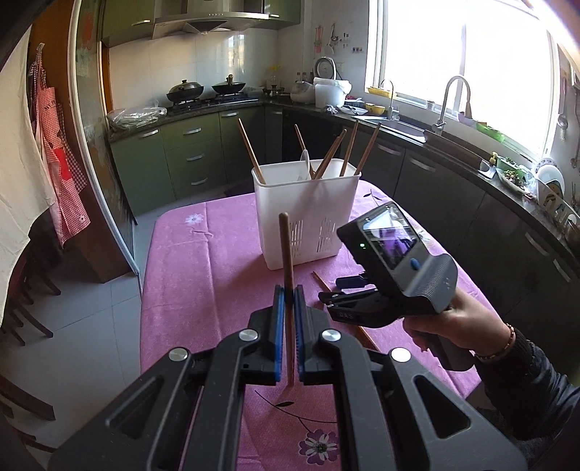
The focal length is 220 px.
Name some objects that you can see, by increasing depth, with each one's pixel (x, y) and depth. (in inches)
white plastic basket: [315, 209]; 11.8 in
silver faucet: [438, 128]; 36.1 in
clear plastic bag: [120, 119]; 43.0 in
white plastic bucket: [328, 92]; 47.5 in
yellow bowl: [373, 109]; 48.0 in
black wok: [186, 91]; 52.9 in
black wok: [229, 87]; 60.1 in

